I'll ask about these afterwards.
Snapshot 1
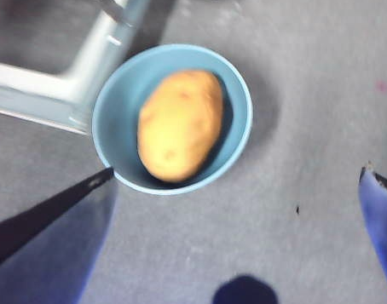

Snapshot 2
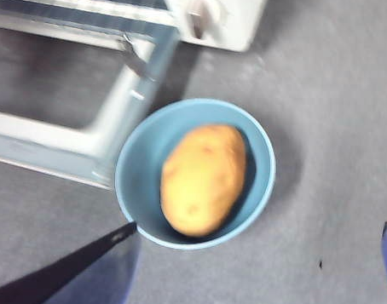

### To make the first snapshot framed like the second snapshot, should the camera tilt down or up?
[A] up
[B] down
[A] up

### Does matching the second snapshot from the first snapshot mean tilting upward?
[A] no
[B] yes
[B] yes

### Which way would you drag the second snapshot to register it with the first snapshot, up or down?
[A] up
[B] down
[A] up

